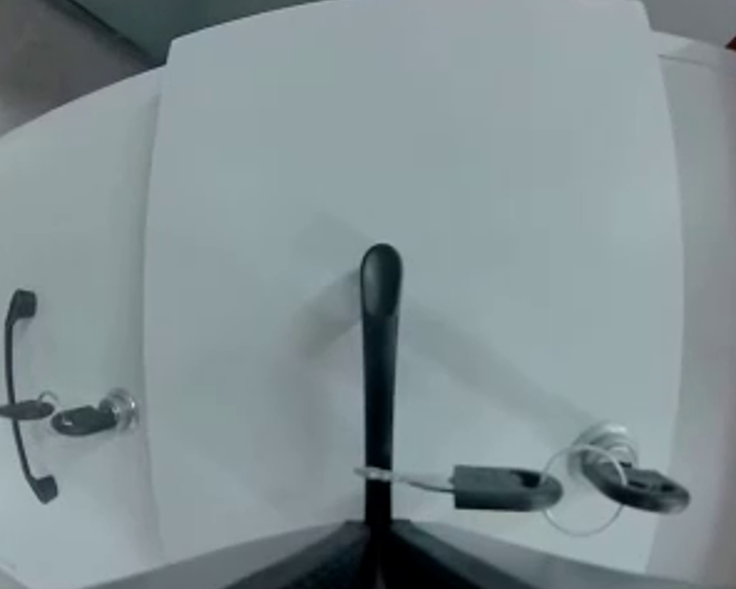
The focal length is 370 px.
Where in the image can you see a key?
(508, 488)

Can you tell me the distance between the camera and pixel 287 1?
539mm

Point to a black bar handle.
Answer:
(376,356)

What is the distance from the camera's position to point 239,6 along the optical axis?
0.539 meters

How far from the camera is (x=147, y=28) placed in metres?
0.550

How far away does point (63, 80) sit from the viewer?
1.584ft
